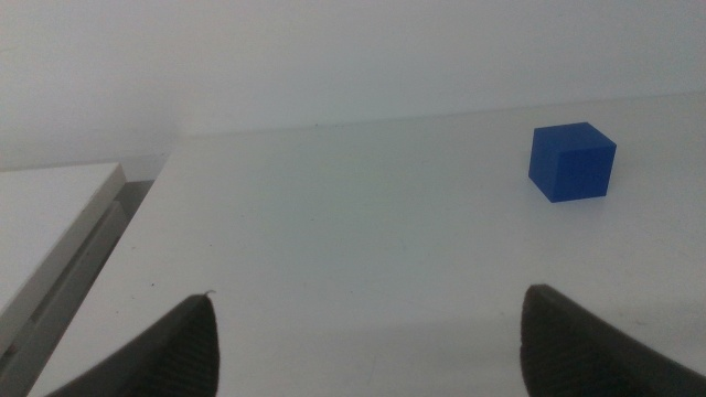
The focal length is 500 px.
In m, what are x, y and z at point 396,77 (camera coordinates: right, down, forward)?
(0.051, -0.141, 0.584)

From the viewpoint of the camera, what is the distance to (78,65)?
0.56 meters

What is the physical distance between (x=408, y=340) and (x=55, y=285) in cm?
31.1

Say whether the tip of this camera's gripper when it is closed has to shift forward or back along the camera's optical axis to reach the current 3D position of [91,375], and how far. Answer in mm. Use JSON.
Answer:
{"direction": "back", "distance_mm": 36}

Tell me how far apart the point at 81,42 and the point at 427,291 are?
18.32 inches

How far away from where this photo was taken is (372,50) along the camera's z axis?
0.56 m

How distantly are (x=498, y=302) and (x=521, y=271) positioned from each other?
3.8 cm

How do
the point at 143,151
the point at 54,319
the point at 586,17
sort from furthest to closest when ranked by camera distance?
1. the point at 143,151
2. the point at 586,17
3. the point at 54,319

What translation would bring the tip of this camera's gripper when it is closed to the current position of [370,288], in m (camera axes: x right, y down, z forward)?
(0.009, 0.034, 0.243)

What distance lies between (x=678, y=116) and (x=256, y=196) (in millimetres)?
476

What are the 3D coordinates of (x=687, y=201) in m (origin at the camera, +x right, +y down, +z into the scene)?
(0.284, 0.002, 0.425)

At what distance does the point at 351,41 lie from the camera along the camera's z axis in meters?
0.56

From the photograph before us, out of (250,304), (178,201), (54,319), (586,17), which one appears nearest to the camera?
(250,304)

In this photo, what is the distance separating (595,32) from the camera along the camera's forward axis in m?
0.57

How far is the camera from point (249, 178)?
515 mm

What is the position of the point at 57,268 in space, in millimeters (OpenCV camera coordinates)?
(-252, 60, 429)

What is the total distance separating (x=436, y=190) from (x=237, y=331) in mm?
225

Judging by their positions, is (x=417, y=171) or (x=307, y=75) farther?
(x=307, y=75)

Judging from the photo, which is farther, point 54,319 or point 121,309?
point 54,319

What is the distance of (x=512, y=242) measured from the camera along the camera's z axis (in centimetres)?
39.5

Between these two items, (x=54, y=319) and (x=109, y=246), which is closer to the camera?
(x=54, y=319)

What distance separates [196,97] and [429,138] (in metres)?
0.28

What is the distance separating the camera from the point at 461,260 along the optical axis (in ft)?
1.25

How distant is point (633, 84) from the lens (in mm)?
606

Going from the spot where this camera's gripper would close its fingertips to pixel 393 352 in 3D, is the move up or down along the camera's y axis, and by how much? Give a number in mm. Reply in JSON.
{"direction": "down", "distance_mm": 65}

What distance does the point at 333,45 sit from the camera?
0.56 m

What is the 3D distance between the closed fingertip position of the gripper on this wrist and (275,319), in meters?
0.24
